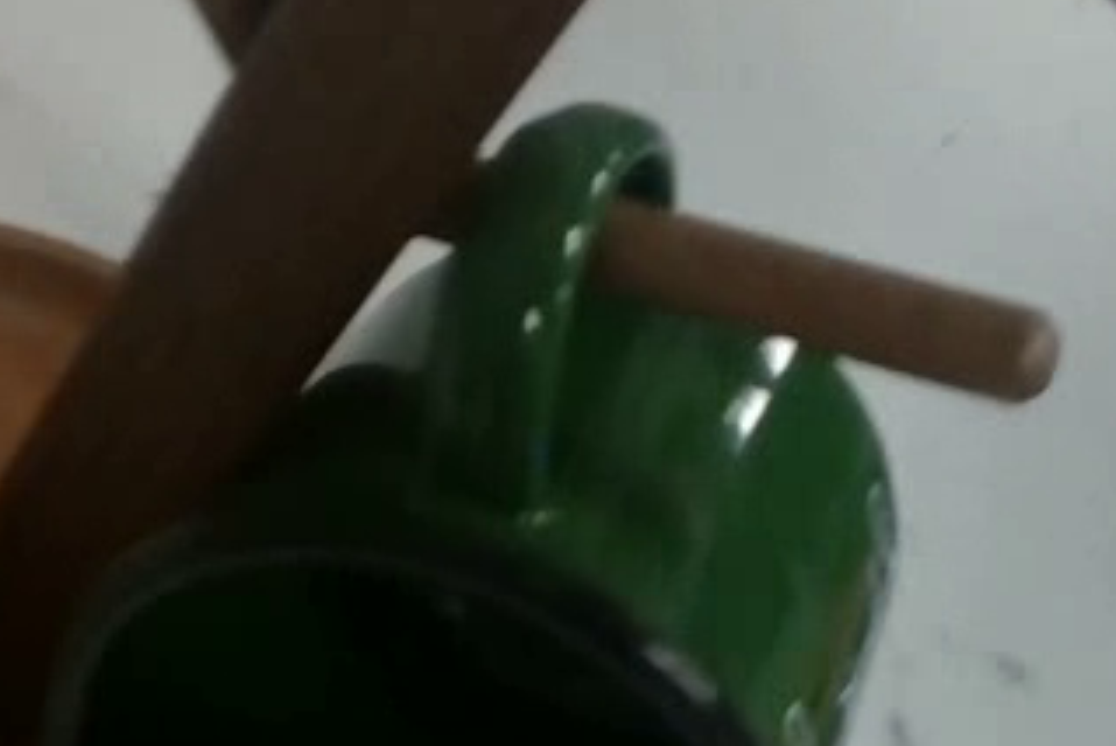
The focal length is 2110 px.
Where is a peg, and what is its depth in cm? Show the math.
Pixel: (869, 306)
Endpoints: (604, 243), (1056, 365)
Size in the image = √((1056 - 604)² + (365 - 243)²) = 468 px
Physical size ≈ 4.6 cm
Depth = focal length · physical size / size in the image = 2110 · 4.6 / 468 = 20.7 cm
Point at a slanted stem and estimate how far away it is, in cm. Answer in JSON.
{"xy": [344, 159], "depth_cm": 21.2}
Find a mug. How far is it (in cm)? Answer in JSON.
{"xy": [774, 544], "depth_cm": 23.4}
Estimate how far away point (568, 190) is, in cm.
20.9
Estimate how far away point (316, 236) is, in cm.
22.0
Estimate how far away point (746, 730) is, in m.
0.213
